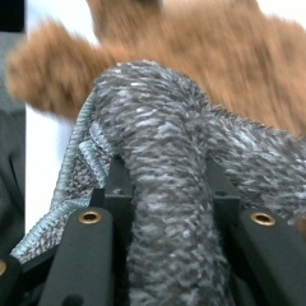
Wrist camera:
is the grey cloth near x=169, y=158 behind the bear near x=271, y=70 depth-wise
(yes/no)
No
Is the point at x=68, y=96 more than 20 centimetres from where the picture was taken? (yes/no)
No
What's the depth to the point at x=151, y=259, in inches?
2.6 inches
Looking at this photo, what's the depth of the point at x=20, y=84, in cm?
15.1 centimetres
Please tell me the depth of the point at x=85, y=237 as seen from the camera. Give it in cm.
6.2 centimetres
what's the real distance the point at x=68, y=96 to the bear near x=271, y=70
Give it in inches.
4.6 inches
